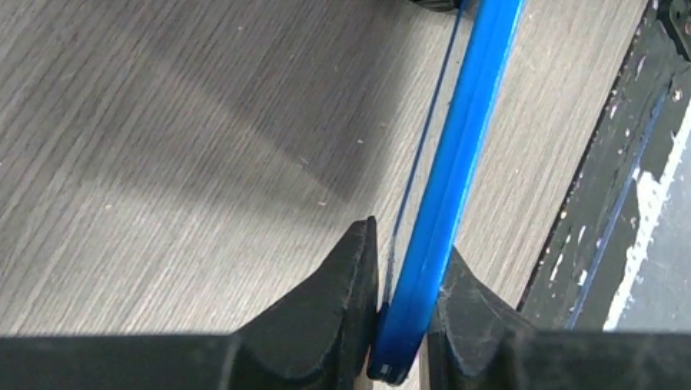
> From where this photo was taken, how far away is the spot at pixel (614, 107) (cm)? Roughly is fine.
43 centimeters
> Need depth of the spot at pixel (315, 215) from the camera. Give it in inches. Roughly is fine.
11 inches
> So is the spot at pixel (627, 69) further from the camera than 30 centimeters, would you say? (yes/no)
Yes
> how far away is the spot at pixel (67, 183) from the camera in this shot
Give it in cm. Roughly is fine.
22 centimeters
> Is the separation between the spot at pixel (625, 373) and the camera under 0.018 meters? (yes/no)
No
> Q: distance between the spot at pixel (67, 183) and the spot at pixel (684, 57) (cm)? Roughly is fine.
47 centimeters
